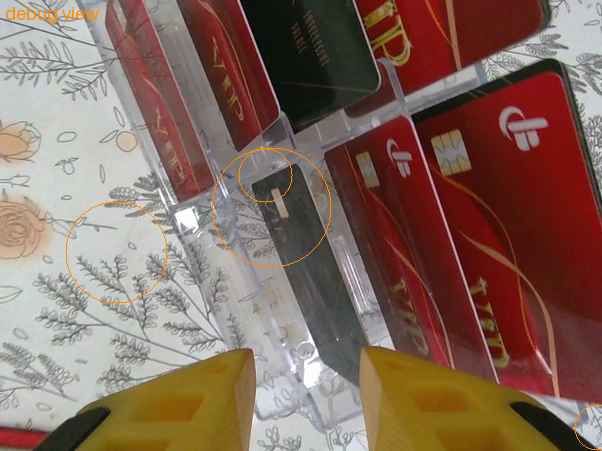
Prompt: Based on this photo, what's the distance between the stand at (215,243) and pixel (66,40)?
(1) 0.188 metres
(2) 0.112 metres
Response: 2

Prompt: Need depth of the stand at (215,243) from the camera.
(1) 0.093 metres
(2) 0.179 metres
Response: 2

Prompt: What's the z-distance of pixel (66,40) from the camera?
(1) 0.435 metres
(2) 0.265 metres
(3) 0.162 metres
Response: 3

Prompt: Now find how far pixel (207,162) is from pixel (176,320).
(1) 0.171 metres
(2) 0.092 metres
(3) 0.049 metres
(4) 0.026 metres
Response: 2

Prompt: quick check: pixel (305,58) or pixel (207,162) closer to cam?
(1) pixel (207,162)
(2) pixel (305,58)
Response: 2

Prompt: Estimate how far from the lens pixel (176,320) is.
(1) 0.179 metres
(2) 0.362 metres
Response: 1

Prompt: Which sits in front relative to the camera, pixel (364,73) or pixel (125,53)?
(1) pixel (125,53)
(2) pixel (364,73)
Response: 2

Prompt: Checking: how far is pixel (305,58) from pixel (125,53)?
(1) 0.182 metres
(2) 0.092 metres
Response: 2

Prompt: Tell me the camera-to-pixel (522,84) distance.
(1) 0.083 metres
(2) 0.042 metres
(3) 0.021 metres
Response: 1

